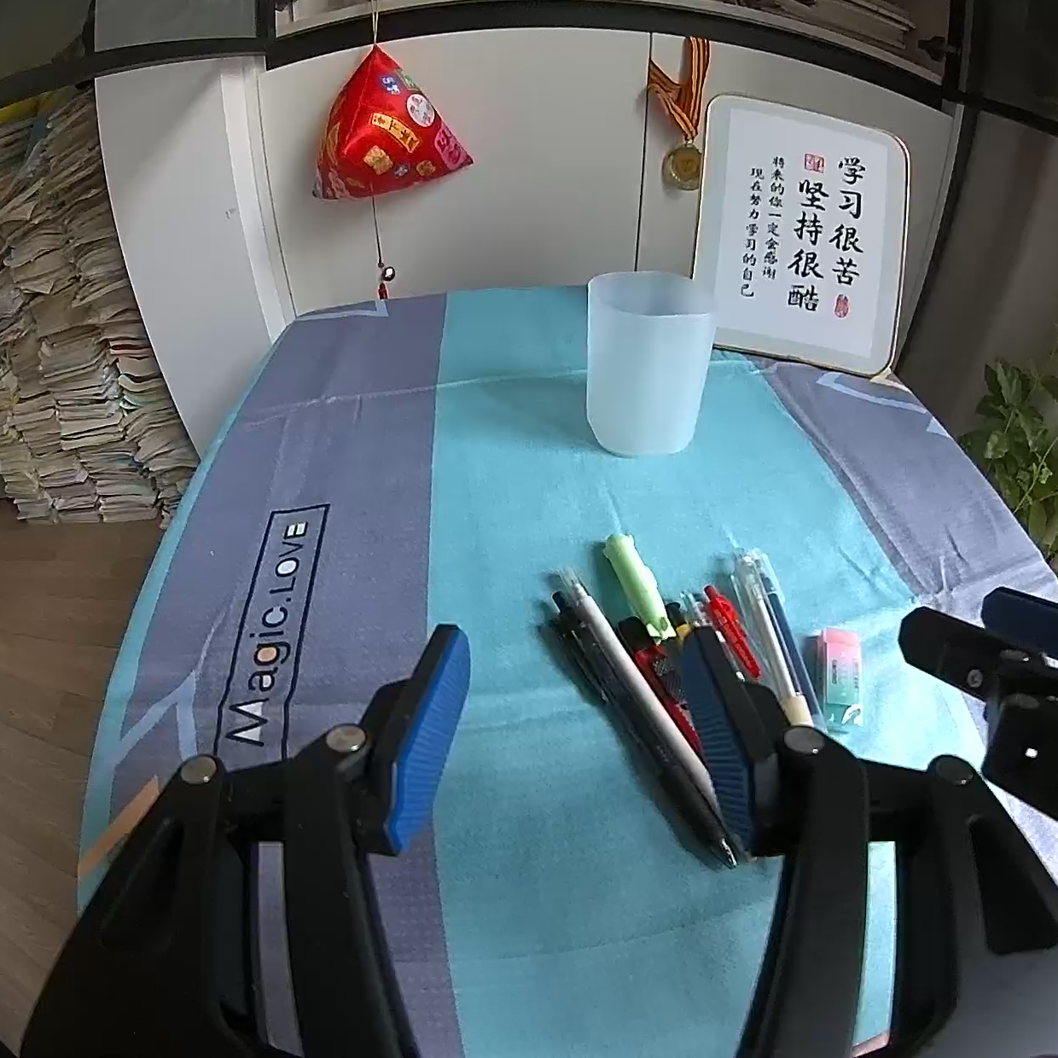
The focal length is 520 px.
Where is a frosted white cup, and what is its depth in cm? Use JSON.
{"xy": [653, 324], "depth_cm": 25.0}
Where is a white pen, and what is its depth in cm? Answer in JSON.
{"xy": [577, 594], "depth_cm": 23.5}
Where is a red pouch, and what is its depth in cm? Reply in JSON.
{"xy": [387, 139], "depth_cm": 42.1}
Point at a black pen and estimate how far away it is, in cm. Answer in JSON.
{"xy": [586, 655], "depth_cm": 21.3}
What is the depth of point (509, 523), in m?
0.274
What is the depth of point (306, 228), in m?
0.578
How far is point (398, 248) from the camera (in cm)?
62.5
